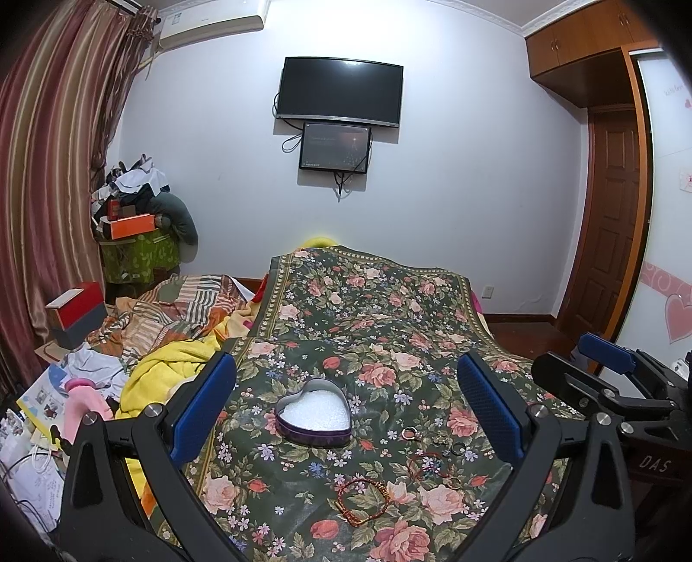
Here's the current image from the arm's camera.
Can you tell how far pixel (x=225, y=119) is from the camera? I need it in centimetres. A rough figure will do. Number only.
133
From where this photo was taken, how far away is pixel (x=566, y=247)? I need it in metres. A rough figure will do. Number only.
1.69
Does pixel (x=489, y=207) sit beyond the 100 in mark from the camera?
no
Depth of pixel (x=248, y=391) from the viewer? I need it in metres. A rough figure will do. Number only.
0.34
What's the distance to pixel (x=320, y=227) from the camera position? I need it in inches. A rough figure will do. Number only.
63
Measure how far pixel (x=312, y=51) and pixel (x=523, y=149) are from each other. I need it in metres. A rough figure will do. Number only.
1.59
